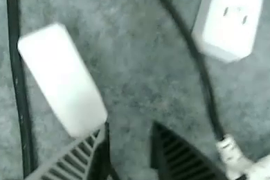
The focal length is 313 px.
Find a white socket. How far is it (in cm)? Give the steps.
Pixel: (63, 80)
Edges: (42, 92), (86, 68)
Apparent size = √((86 − 42)² + (92 − 68)²) = 50 px
True size ≈ 2.3 cm
Distance = focal length × true size / apparent size = 313 × 2.3 / 50 = 14.4 cm
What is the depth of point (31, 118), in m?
0.159
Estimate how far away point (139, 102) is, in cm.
17.2
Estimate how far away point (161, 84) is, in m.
0.174
